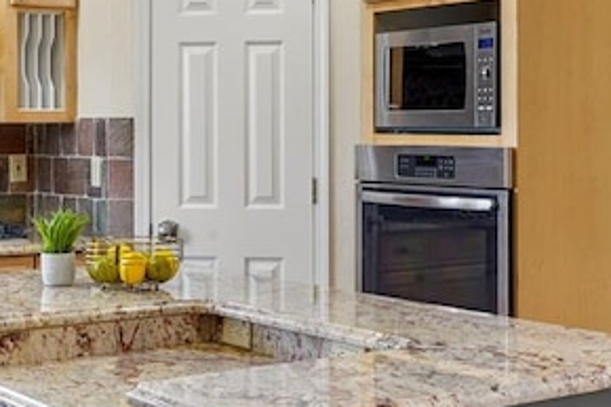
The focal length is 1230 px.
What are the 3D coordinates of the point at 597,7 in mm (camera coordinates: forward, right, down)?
(4094, 975, -655)

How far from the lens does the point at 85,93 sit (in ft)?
15.8

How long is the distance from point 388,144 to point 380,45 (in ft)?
1.19

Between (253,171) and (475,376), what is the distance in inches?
108

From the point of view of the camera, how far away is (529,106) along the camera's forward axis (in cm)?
392

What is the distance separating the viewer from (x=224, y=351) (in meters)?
2.80

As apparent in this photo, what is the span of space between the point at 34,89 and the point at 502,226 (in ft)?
6.49

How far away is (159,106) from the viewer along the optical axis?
4.65 metres

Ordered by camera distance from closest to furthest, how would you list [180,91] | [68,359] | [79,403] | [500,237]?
[79,403] < [68,359] < [500,237] < [180,91]

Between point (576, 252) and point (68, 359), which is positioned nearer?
point (68, 359)

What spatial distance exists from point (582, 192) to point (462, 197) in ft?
1.31

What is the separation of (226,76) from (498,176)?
4.02ft

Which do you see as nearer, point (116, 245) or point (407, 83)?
point (116, 245)

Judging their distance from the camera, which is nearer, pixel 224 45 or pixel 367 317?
pixel 367 317

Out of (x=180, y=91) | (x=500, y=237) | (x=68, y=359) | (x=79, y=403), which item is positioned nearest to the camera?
(x=79, y=403)

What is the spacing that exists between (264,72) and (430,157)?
80 cm

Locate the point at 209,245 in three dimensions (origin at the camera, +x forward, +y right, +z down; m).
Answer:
(4.66, -0.36, 0.16)

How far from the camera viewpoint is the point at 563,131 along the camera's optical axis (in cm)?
402

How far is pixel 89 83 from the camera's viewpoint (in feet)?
15.7

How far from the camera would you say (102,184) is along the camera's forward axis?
4.72 metres

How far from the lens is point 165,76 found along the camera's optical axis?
465cm

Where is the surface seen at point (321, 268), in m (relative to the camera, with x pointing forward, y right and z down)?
(4.64, 0.06, 0.24)

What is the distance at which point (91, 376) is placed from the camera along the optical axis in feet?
8.25
